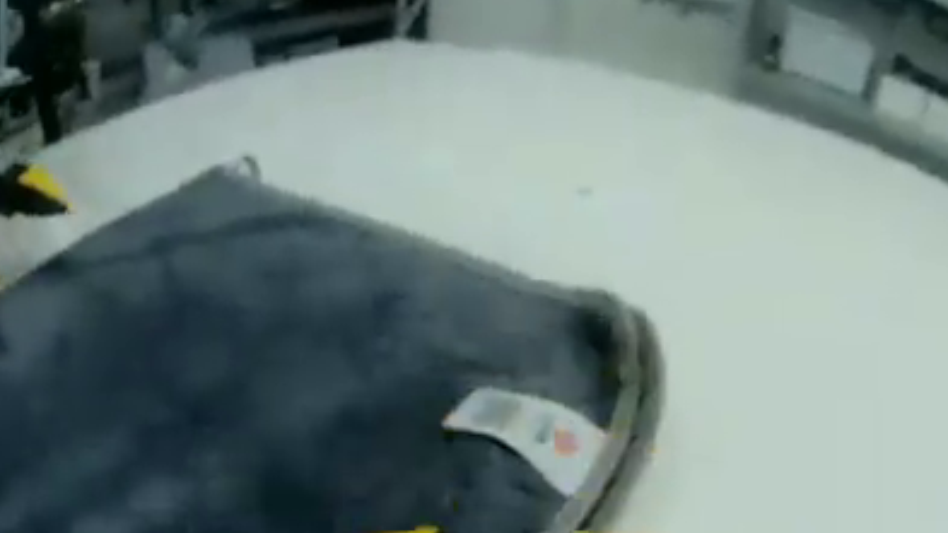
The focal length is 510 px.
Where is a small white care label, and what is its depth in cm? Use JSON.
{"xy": [546, 435], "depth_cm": 17.2}
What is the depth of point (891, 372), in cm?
22.3
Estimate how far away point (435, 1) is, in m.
2.447
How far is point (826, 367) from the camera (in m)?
0.226
